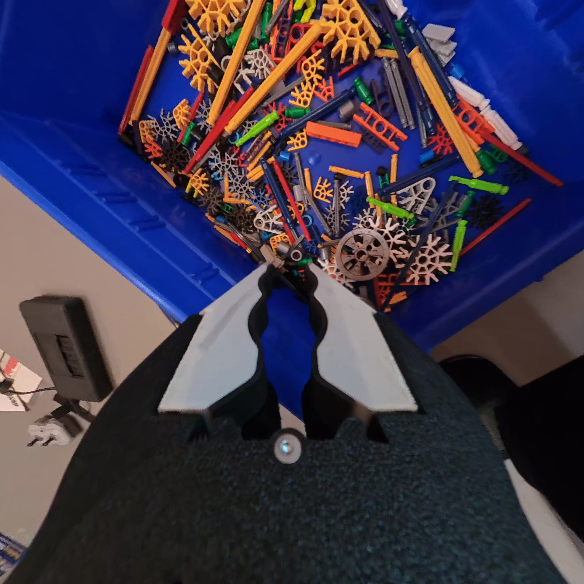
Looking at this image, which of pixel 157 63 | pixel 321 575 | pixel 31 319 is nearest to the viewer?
pixel 321 575

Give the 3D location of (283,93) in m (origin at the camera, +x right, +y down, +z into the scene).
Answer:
(-0.006, -0.135, 0.166)

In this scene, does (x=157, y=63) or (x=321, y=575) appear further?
(x=157, y=63)

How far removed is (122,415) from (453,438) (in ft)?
0.263

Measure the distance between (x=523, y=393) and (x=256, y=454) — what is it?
11.28 inches

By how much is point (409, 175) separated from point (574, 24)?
0.269 feet

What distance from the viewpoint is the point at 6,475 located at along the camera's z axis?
731 mm

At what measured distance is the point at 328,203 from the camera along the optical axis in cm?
18.9

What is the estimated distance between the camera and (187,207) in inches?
7.76

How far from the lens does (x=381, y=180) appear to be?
176mm

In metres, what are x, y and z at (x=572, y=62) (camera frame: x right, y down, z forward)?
(0.123, -0.100, 0.107)

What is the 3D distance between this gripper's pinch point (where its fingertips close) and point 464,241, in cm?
13.4

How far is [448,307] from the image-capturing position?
0.530ft

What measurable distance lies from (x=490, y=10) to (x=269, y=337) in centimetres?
19.9

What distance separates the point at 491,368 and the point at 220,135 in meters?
0.292

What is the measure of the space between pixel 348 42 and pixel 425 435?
0.647 ft

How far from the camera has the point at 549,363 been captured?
0.684 ft

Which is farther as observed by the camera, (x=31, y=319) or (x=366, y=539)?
(x=31, y=319)

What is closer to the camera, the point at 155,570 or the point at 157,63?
the point at 155,570

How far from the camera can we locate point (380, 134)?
163mm

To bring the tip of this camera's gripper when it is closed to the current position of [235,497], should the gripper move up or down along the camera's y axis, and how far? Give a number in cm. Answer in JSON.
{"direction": "down", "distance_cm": 5.3}

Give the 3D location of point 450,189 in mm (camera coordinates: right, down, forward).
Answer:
(105, -68, 163)

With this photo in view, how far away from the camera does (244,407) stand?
0.069 metres

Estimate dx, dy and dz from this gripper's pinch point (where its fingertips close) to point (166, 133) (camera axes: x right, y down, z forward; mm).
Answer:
(-96, -106, 36)

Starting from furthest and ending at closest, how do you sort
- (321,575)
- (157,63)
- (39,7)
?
(157,63) > (39,7) > (321,575)

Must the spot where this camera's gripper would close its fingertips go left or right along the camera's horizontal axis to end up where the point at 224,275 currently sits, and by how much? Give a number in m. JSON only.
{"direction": "left", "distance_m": 0.047}

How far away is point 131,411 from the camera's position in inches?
2.44
